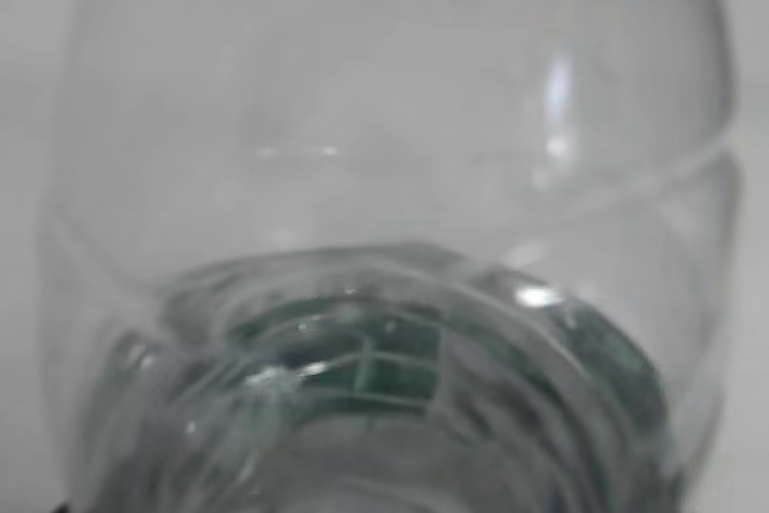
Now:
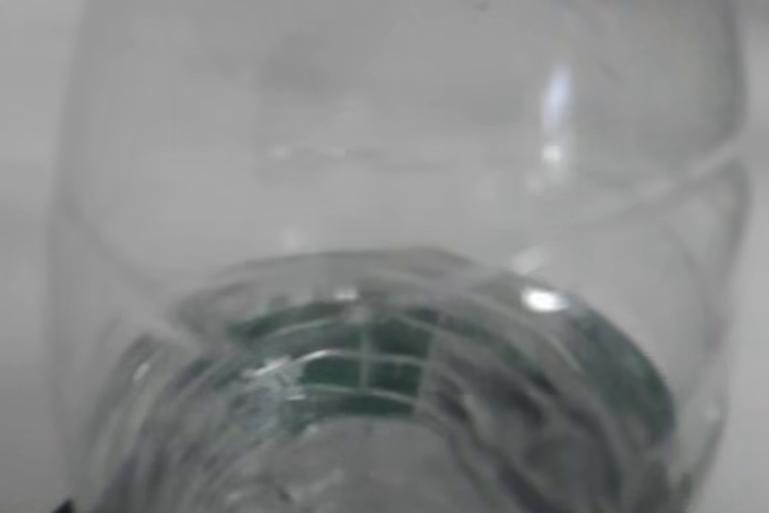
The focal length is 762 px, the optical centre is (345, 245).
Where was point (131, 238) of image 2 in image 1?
[27, 206]
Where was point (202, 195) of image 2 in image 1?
[102, 155]
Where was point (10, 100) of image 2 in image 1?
out of view
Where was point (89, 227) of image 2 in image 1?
out of view
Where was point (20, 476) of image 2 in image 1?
out of view
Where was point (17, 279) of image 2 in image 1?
out of view
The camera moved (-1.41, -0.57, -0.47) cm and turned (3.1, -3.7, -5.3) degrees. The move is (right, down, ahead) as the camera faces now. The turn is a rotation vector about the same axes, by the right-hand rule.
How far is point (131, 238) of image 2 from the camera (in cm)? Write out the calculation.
Same point in image 1: (27, 206)
Lens distortion: small
Corrected for the turn = (27, 206) rotated by (-3.1, 3.7, 5.3) degrees = (87, 221)
Parallax in x = 87 - 131 = -44 px
Pixels from centre = 87 - 345 = -258 px
Depth = (focal length * move right - pixels from centre * move ahead) / parallax = (762 * (-1.41) - (-258) * (-0.47)) / (-44) = (-1074.42 - 121.26) / (-44) = -1195.68 / (-44) = 27.2 cm
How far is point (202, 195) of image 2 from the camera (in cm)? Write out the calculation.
Same point in image 1: (102, 155)
Lens distortion: small
Corrected for the turn = (102, 155) rotated by (-3.1, 3.7, 5.3) degrees = (164, 178)
Parallax in x = 164 - 202 = -38 px
Pixels from centre = 164 - 345 = -181 px
Depth = (focal length * move right - pixels from centre * move ahead) / parallax = (762 * (-1.41) - (-181) * (-0.47)) / (-38) = (-1074.42 - 85.07) / (-38) = -1159.49 / (-38) = 30.5 cm
